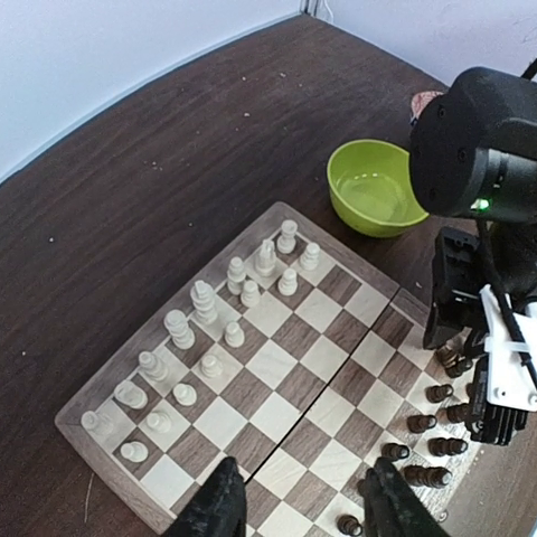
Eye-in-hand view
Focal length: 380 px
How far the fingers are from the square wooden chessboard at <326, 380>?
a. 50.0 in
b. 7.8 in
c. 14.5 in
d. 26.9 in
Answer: b
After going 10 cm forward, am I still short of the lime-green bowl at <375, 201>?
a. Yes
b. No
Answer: a
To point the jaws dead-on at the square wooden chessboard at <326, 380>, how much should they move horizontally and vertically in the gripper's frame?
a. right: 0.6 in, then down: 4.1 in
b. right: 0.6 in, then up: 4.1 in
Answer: a
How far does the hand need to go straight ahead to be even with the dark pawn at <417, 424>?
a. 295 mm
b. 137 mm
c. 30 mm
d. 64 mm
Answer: b
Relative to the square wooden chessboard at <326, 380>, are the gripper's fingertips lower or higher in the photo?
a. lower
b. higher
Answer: a
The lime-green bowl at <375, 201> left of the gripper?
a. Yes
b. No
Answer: b
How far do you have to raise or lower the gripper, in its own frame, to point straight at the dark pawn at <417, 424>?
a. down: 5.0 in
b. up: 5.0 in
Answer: a
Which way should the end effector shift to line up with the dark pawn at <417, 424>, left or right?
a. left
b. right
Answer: b
